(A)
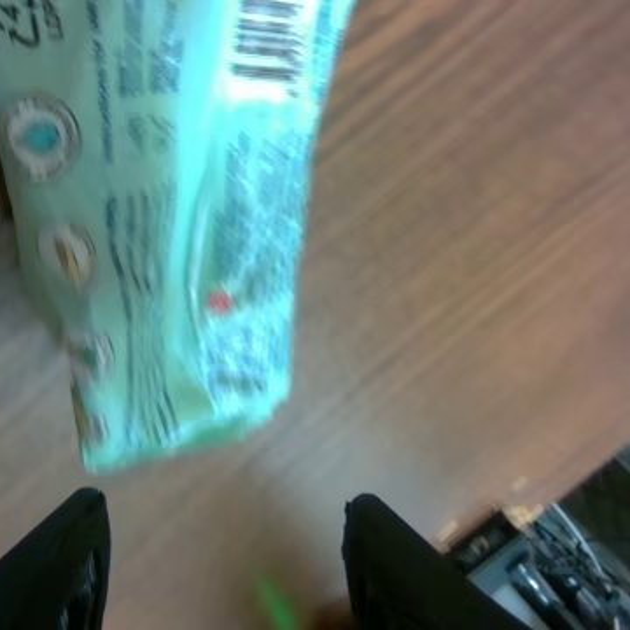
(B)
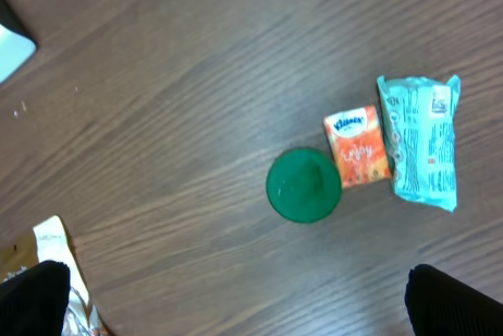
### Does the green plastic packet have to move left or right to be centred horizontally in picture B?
Left.

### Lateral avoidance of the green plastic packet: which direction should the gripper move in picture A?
Right.

